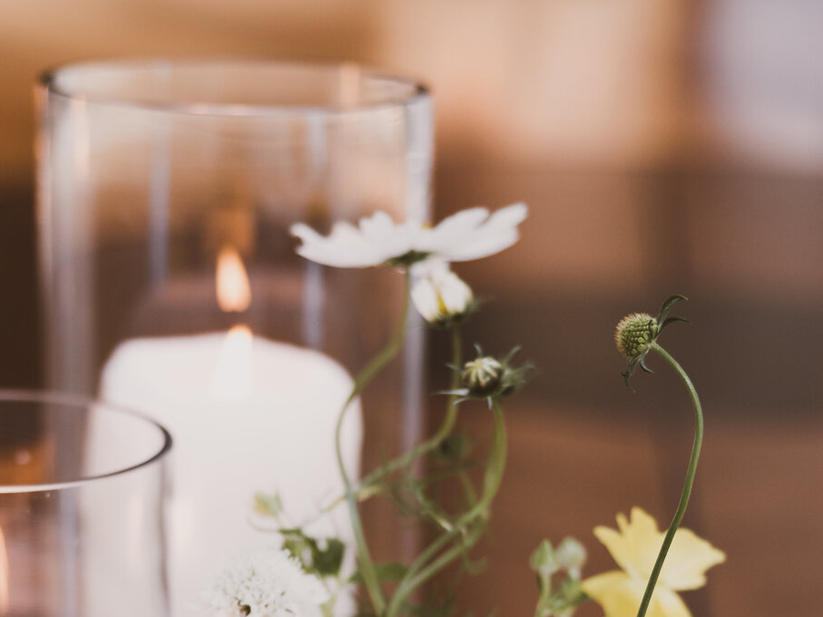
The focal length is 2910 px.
How long is the glass rim at pixel (x=227, y=108) in reality (centimeters)? A rough figure will do. 11 centimeters
Guess how far the glass cylinder vase at pixel (x=235, y=416) is from the lens. I need it in centimeters. A rough figure will do. 82 centimeters
How far into the scene is the glass rim at pixel (x=227, y=108), counting from the camera (centimeters)? A rough figure will do. 83 centimeters
Between the glass cylinder vase at pixel (x=235, y=416) and the glass rim at pixel (x=227, y=108), what's the distance (centimeters)? A rough figure will do. 9 centimeters
